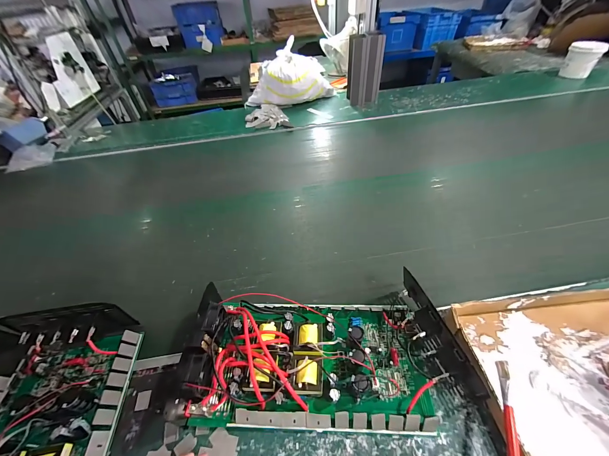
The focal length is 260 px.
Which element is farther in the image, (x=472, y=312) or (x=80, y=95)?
(x=80, y=95)

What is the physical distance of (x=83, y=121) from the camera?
1.406 m

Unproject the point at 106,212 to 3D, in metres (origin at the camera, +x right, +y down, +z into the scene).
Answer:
(-0.553, -0.042, 0.714)

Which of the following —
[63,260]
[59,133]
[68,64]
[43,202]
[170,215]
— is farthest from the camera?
[68,64]

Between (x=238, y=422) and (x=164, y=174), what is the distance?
33.41 inches

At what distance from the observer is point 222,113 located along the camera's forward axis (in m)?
1.146

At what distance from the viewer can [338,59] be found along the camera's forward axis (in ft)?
4.557

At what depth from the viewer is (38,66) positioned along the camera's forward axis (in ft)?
4.273

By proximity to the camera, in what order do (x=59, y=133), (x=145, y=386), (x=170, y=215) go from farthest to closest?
(x=59, y=133), (x=170, y=215), (x=145, y=386)

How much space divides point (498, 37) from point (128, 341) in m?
2.479

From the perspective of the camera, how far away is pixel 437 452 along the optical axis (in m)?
0.324

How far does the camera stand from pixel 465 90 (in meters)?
1.150

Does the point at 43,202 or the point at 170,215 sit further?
the point at 170,215

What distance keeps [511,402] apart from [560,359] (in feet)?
0.356

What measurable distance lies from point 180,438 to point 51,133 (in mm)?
1433

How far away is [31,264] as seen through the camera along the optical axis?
50.5 centimetres

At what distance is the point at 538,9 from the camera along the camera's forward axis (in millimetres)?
1552

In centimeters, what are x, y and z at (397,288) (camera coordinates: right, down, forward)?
(17.8, 11.5, 48.8)

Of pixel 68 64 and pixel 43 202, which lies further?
pixel 68 64

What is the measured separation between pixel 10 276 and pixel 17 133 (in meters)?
0.840

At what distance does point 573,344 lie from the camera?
15.53 inches

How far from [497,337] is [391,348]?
0.175m

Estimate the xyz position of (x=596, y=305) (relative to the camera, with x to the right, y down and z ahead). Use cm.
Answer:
(49.7, 13.1, 43.4)
